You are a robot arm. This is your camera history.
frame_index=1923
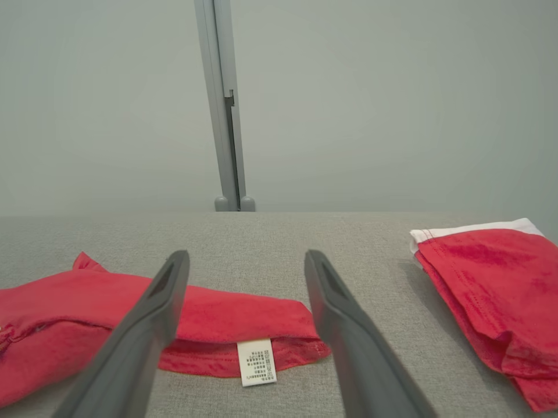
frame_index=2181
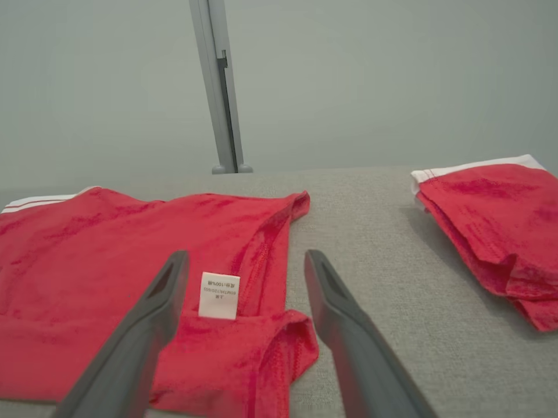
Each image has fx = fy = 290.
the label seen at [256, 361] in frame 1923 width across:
0.026 meters
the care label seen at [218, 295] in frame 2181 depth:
0.192 meters
